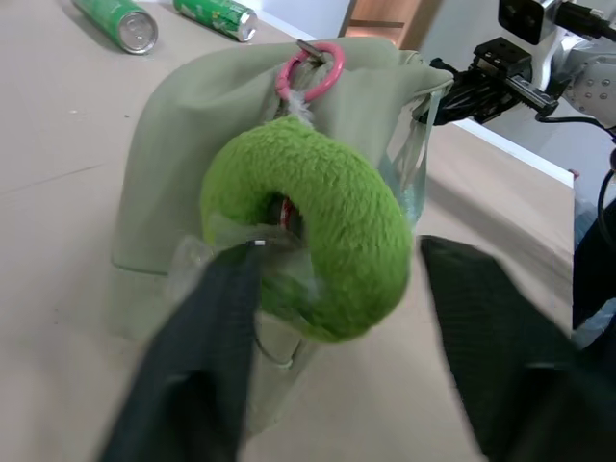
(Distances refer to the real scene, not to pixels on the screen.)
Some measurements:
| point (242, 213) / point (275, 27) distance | 81.1 cm |
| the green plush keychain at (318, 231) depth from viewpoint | 9.2 cm |
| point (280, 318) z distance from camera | 10.6 cm |
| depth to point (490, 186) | 52.0 cm |
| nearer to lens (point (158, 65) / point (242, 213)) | point (242, 213) |
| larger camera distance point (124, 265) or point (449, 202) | point (449, 202) |
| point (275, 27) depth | 79.4 cm |
